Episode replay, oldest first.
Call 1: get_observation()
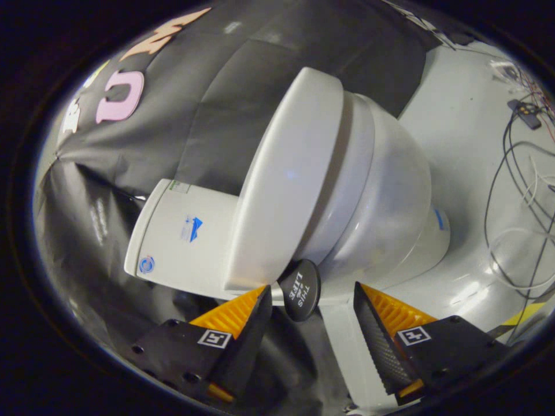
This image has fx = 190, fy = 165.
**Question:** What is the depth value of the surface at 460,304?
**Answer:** 0.150 m.

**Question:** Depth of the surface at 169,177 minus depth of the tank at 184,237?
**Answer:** Around 0.280 m deeper.

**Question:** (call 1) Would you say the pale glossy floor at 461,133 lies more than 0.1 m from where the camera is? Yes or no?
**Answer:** Yes

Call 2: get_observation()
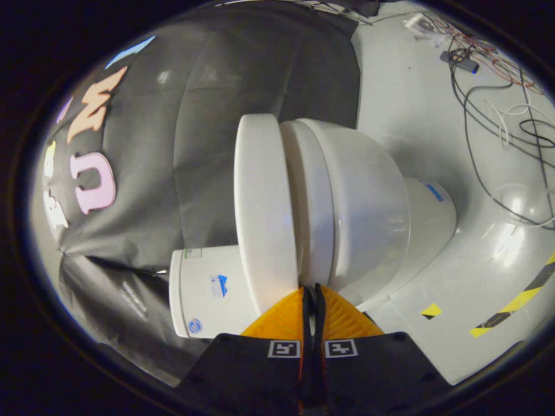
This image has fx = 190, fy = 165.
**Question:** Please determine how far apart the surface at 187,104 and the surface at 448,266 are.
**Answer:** Somewhere around 0.857 m.

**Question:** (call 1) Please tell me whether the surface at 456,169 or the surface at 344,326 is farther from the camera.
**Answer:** The farther one is the surface at 344,326.

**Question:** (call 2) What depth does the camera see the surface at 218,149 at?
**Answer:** It's roughly 0.599 m from the lens.

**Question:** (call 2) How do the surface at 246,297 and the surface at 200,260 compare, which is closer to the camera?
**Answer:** Looks like the surface at 246,297.

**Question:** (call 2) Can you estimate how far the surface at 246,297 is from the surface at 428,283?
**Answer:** They're about 0.426 m apart.

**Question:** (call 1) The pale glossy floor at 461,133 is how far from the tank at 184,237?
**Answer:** 0.733 m or so.

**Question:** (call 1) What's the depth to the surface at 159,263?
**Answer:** Depth: 0.374 m.

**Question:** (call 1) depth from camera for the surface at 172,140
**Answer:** It's 0.606 m away.

